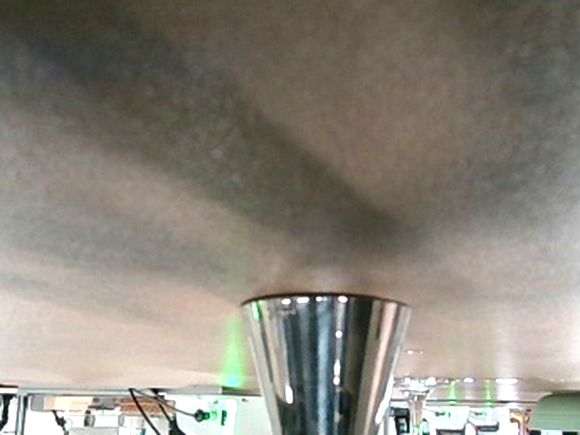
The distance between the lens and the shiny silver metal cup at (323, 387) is 0.141 m.
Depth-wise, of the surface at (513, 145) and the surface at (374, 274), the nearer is the surface at (513, 145).
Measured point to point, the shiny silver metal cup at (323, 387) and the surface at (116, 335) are 0.113 m apart.
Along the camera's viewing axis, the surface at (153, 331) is 0.217 m out.
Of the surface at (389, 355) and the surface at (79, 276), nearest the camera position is the surface at (79, 276).
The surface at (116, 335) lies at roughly 0.230 m from the camera.
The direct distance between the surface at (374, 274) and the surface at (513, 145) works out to 0.060 m.
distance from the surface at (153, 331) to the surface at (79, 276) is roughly 0.096 m
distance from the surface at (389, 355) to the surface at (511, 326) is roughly 0.056 m
